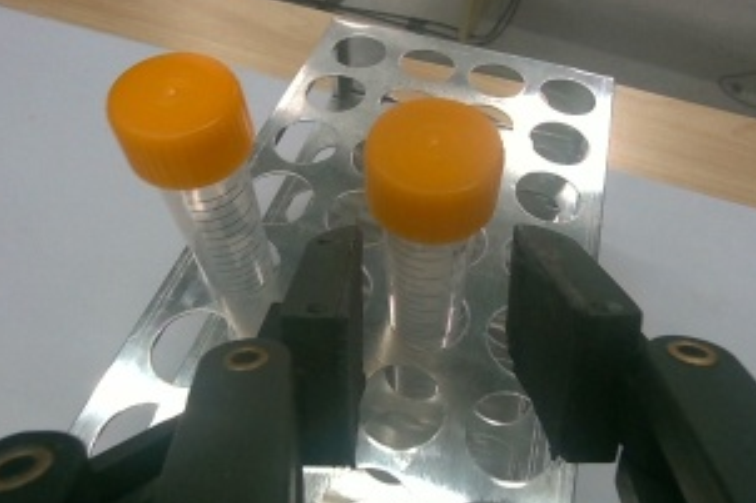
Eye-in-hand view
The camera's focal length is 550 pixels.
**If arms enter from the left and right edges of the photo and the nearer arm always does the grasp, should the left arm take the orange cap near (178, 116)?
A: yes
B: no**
A

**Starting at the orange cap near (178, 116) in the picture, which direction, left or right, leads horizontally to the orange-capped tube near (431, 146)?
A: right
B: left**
A

